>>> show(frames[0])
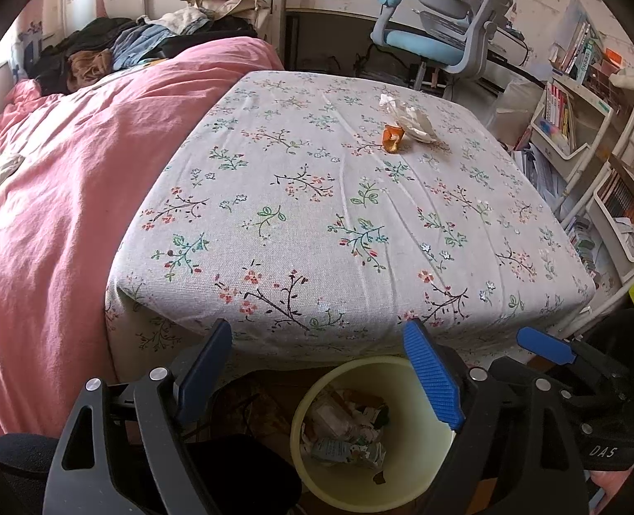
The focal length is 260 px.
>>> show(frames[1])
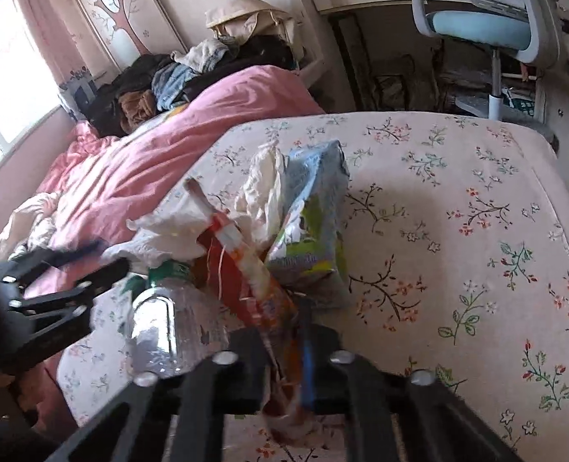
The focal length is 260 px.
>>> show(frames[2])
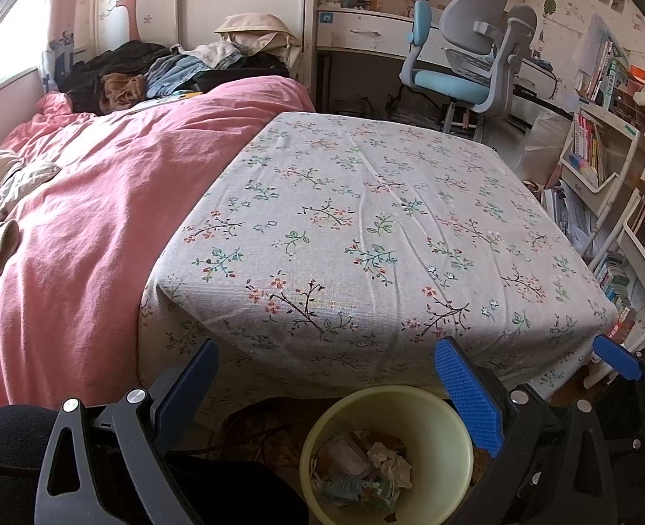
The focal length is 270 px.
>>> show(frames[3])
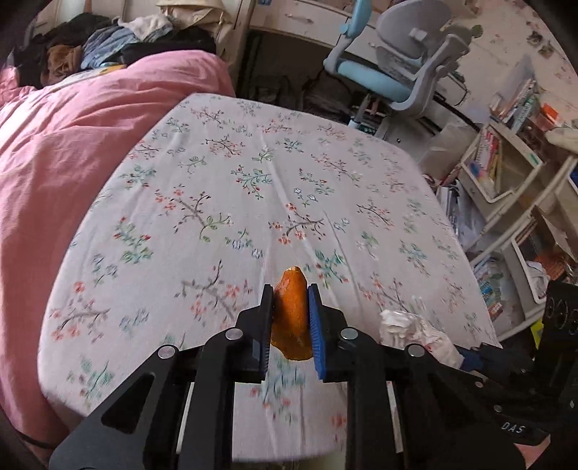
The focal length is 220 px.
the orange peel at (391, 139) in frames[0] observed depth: 261 mm
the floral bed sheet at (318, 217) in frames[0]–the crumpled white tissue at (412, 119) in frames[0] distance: 176 mm
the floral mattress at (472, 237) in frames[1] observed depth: 155 mm
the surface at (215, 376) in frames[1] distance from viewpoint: 65 mm
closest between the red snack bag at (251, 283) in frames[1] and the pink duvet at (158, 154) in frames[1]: the red snack bag
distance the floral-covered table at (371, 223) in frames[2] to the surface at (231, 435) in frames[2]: 394 mm
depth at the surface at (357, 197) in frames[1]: 225 mm
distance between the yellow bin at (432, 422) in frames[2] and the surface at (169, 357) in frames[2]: 350 mm
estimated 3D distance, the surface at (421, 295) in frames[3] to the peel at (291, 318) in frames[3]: 175 mm
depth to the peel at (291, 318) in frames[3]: 107 mm
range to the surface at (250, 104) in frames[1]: 491 mm
